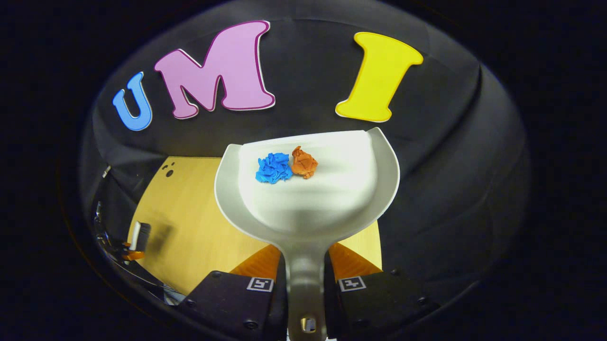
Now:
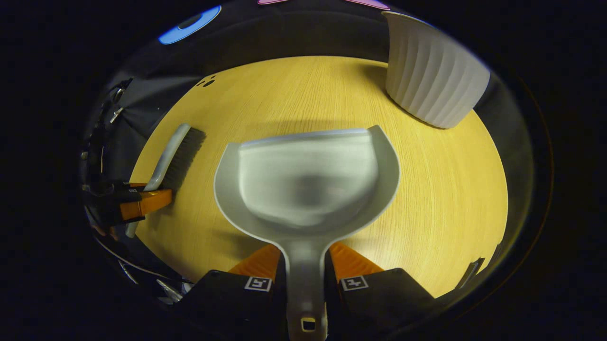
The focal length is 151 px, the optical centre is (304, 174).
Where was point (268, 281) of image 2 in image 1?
on the gripper
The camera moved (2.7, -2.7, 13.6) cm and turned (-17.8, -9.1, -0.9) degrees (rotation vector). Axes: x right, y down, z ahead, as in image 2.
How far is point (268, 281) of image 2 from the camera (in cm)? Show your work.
Match in image 1: it moves with the camera, so can't triangulate
Depth ≈ 6.3 cm
